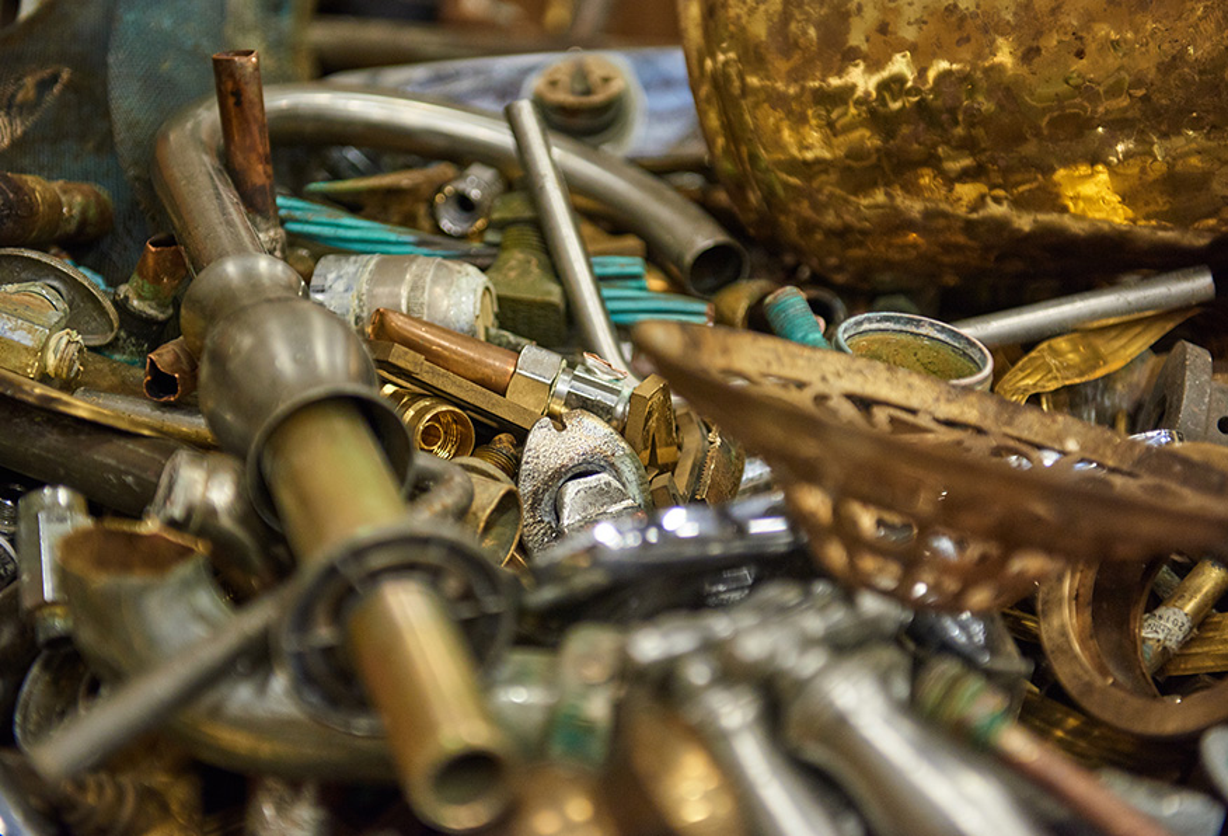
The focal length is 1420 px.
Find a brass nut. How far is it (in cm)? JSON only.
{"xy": [652, 424], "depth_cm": 48.6}
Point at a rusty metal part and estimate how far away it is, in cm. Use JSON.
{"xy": [248, 140], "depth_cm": 52.3}
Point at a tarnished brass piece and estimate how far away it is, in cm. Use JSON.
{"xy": [1085, 355], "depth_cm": 53.5}
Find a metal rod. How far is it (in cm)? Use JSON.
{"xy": [562, 233], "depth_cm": 57.1}
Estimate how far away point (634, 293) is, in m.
0.58
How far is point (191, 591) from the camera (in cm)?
36.4
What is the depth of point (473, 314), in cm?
52.3
